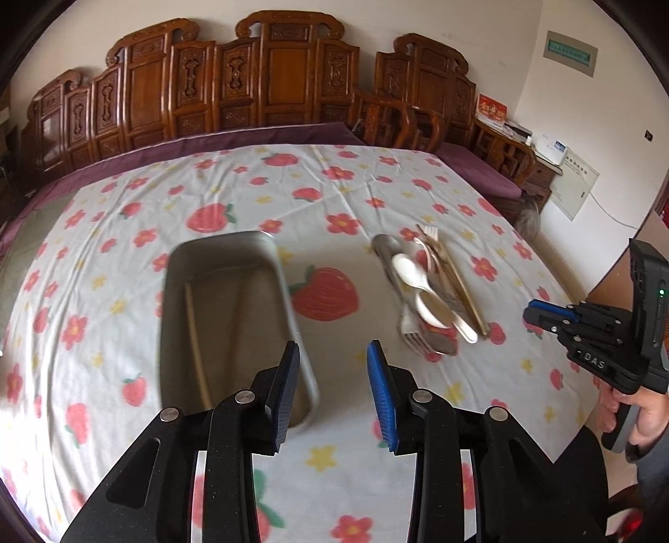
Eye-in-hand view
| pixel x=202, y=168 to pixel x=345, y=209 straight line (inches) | 13 |
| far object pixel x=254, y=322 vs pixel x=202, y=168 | pixel x=202, y=168 |
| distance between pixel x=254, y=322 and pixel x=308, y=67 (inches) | 49 |
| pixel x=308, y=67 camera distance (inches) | 35 |
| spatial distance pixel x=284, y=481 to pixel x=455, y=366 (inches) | 8 |
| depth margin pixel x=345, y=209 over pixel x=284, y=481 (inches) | 10 |
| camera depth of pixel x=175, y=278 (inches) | 10 |
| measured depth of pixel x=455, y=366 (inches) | 10 |
